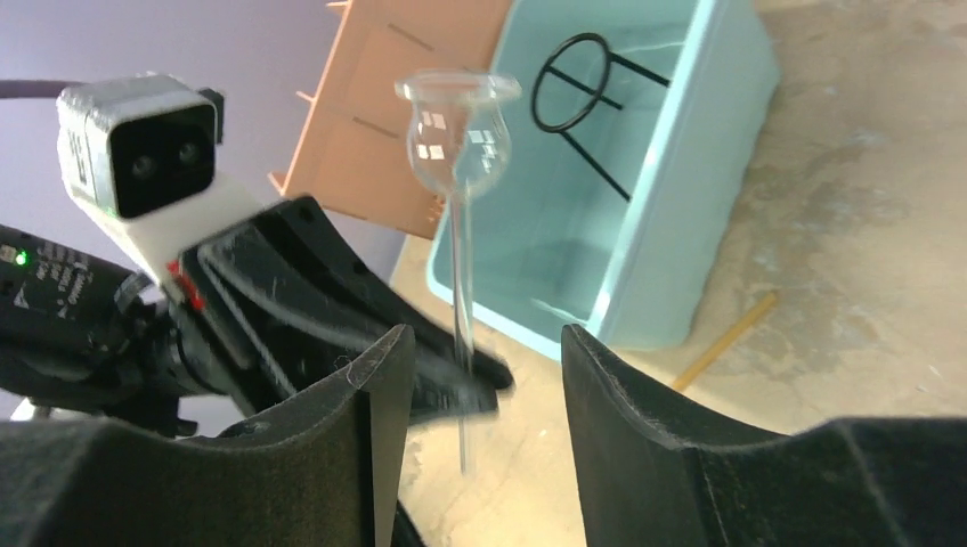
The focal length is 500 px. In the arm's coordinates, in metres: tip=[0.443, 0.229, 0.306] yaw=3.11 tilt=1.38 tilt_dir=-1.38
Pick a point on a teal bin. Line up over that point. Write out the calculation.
Teal bin: at (595, 261)
Where the gripper would land: (822, 410)
Error right in the picture: about -0.164 m
Error up in the picture: about 0.162 m
Picture right, in the arm's axes = (cos(yaw), sin(yaw)) = (cos(3.11), sin(3.11)) = (-1.000, 0.032)
Picture up, in the arm's axes = (-sin(yaw), cos(yaw)) = (-0.032, -1.000)
Move = error right * picture right + error up * picture up = -0.164 * (-1.000, 0.032) + 0.162 * (-0.032, -1.000) = (0.159, -0.167) m
New position = tip + move = (0.443, 0.229) + (0.159, -0.167) = (0.602, 0.062) m
Length of the move = sqrt(0.159^2 + (-0.167)^2) = 0.231 m
Lined up before moving (within 0.02 m)? 0.231 >= 0.02, so no
